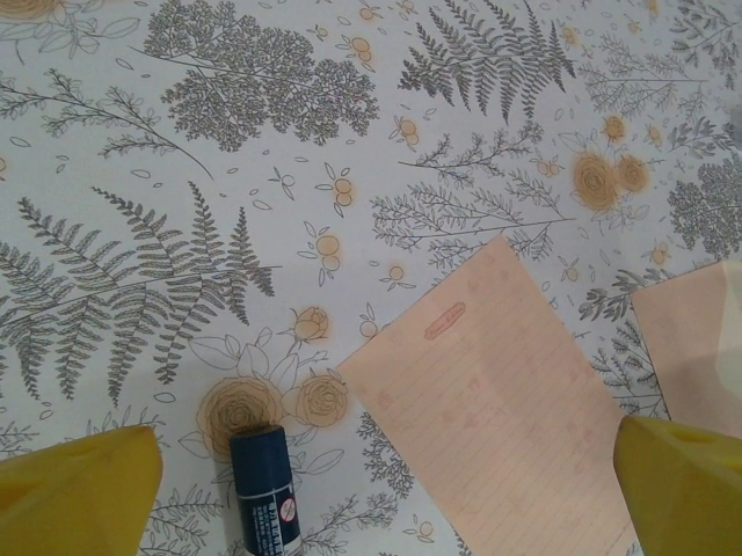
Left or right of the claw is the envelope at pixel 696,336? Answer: right
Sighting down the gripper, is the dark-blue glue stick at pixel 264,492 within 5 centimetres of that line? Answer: no
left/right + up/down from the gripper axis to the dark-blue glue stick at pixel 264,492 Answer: left 5.0 centimetres, down 9.6 centimetres
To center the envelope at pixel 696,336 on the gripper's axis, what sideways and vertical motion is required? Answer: right 24.3 centimetres, down 11.7 centimetres
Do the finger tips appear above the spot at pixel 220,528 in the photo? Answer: yes
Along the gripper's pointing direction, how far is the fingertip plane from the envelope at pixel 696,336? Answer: 22.0 centimetres
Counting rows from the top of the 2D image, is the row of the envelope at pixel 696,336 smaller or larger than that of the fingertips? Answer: smaller
